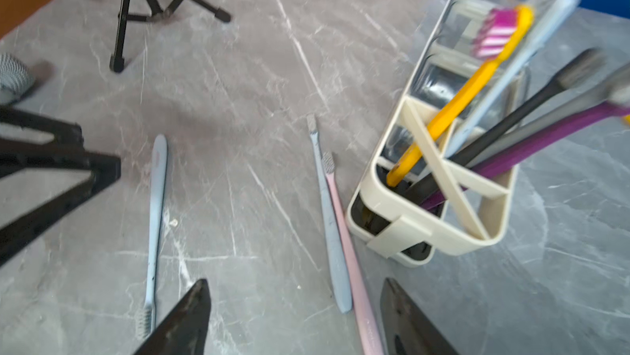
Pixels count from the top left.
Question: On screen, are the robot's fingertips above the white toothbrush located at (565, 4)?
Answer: No.

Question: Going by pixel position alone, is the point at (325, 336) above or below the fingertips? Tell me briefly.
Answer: The point at (325, 336) appears below the fingertips in the image.

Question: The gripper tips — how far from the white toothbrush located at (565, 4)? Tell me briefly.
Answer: approx 159mm

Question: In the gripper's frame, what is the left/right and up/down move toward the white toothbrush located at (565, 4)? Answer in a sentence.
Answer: It's 116mm right and 86mm up in the gripper's frame.

